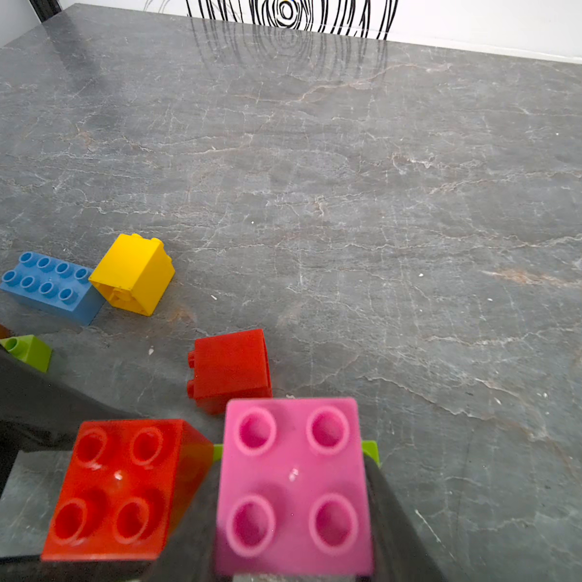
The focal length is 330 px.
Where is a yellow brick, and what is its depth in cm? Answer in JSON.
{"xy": [132, 274], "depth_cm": 20.8}
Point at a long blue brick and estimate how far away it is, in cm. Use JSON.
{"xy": [49, 283], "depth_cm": 22.0}
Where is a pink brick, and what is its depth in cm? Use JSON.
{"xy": [290, 478], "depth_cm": 6.9}
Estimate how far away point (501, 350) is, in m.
0.20
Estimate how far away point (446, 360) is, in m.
0.20
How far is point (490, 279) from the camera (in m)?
0.23
